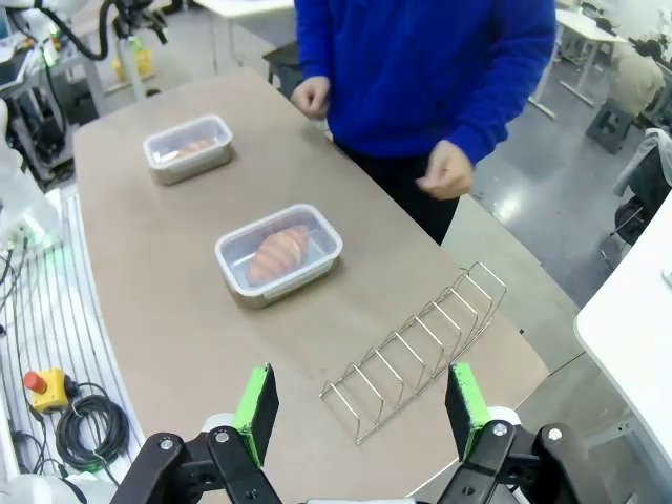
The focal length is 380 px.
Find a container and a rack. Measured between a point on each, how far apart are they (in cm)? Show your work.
Container: pixel (236, 247), depth: about 63.9 cm
Rack: pixel (376, 385), depth: about 53.6 cm
Offset across the image: about 30.8 cm
Depth offset = 63.9 - 53.6 = 10.3 cm
Total distance = sqrt(offset across the image^2 + depth offset^2) = sqrt(30.8^2 + 10.3^2) = 32.5 cm
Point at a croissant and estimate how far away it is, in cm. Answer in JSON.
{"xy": [280, 252], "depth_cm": 64.8}
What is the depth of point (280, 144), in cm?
85.5
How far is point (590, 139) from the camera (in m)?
2.688
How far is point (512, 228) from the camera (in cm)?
197.4
